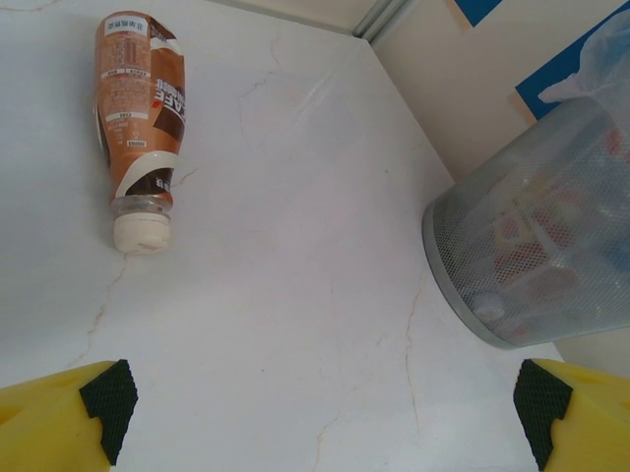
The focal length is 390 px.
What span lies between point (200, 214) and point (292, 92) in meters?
0.22

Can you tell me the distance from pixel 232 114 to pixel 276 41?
164 mm

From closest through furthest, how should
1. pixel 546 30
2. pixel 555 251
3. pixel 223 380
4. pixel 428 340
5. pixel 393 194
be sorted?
pixel 223 380
pixel 555 251
pixel 428 340
pixel 393 194
pixel 546 30

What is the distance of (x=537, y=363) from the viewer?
85 mm

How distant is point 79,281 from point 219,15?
34.1cm

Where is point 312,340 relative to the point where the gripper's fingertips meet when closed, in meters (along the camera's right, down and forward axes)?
(-0.004, 0.047, 0.207)

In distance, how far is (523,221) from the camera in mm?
365

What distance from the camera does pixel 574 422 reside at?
0.07 metres

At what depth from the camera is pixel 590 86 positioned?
0.33m

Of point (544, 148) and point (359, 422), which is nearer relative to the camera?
point (359, 422)

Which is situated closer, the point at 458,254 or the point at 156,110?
the point at 156,110

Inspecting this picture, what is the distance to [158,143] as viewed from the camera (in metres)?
0.25

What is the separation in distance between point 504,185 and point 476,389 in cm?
21.0

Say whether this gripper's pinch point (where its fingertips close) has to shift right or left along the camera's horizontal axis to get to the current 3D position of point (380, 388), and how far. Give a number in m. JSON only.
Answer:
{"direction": "right", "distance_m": 0.052}

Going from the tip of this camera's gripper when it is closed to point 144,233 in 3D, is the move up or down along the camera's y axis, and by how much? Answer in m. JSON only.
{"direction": "up", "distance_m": 0.036}

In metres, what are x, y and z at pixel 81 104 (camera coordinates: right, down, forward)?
(-0.169, -0.094, 0.276)

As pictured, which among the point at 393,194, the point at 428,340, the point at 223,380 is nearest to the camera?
the point at 223,380

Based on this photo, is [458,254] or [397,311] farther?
[458,254]

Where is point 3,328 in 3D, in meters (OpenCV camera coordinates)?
(-0.158, 0.047, 0.194)

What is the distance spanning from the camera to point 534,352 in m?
0.49

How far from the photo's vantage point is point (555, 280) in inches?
13.74

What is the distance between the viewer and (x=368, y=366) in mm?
321

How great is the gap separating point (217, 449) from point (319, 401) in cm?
8.1

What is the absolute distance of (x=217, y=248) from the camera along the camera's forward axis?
0.947 ft

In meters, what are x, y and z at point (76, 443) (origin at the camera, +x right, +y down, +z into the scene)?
(-0.047, 0.041, 0.075)

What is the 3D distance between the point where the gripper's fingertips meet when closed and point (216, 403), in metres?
0.17

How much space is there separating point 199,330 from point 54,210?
0.12 m
